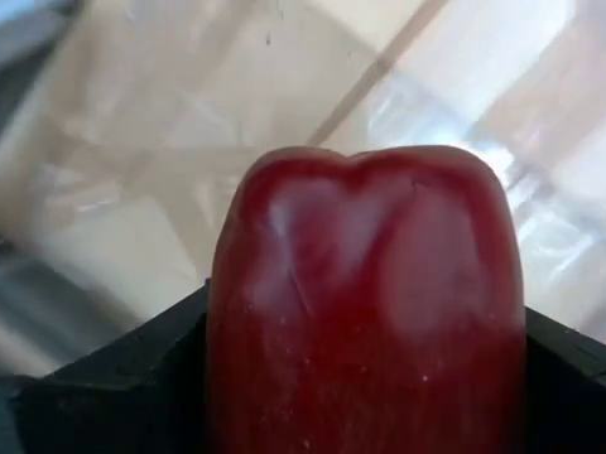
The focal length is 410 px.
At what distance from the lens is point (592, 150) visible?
0.552ft

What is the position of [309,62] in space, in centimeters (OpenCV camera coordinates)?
(0.3, -6.7, 16.6)

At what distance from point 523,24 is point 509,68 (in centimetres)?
1.7

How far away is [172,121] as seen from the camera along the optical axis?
0.166 meters

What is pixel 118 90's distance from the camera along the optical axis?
0.541ft

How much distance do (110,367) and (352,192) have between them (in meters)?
0.047

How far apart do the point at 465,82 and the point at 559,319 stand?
109 mm

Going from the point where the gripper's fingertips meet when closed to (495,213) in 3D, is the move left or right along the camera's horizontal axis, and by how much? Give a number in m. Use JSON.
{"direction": "right", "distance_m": 0.025}

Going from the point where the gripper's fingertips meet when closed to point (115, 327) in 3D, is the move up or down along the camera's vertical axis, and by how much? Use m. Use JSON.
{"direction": "down", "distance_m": 0.025}

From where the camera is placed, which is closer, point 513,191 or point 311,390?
point 311,390

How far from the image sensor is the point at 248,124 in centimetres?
16.7

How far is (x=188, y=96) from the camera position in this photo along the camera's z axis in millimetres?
166

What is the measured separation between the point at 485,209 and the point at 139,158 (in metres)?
0.140

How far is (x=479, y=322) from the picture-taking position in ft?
0.219

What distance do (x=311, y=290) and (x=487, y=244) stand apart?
31mm

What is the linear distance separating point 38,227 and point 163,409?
0.139m

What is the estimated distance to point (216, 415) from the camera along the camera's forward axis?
70mm

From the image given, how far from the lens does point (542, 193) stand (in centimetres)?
17.2

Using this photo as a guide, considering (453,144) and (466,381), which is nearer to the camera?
(466,381)

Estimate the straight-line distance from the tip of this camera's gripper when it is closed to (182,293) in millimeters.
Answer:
89

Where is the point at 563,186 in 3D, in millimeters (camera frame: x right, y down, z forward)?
(109, -17, 171)

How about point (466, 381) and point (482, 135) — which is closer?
point (466, 381)

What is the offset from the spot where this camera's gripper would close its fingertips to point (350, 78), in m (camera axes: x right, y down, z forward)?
(0.009, -0.079, 0.058)

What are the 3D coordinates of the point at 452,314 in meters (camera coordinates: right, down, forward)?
(0.024, 0.014, 0.066)

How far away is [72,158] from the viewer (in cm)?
16.7
